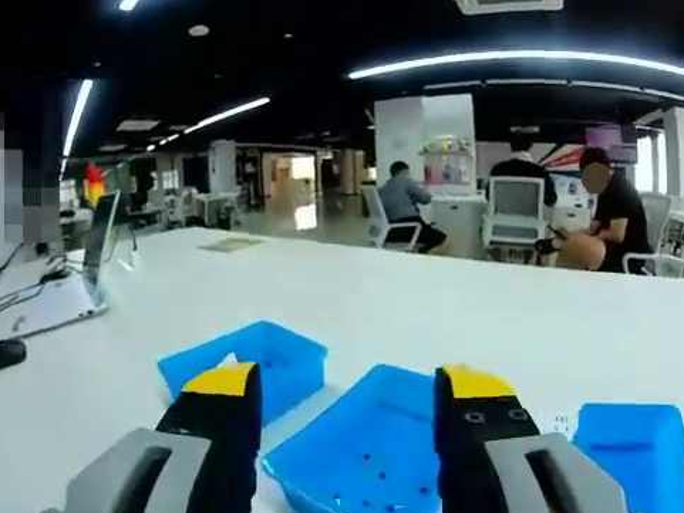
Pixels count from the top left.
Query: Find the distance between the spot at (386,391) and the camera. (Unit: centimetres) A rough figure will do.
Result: 29 cm.
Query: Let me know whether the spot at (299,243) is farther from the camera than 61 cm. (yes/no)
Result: Yes.
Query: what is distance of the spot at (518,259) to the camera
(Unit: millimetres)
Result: 2173 mm.
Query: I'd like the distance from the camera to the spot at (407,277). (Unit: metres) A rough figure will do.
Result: 0.71 m.
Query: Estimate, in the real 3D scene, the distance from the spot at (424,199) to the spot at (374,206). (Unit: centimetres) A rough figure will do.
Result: 52 cm.
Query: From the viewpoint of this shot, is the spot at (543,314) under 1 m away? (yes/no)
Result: Yes.
